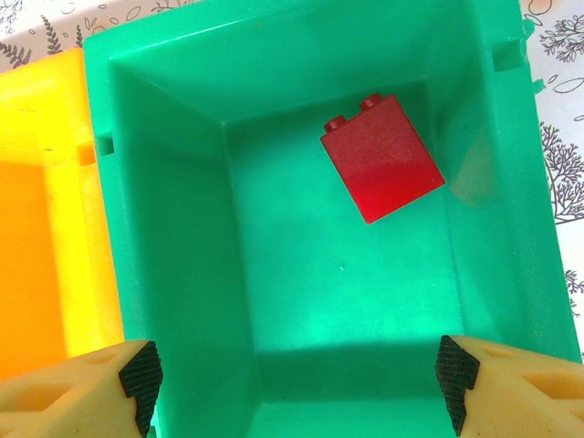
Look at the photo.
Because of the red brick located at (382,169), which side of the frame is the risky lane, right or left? right
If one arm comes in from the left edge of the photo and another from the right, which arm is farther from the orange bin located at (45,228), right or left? right
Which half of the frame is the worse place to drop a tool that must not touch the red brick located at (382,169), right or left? right
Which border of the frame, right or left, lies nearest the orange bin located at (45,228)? left
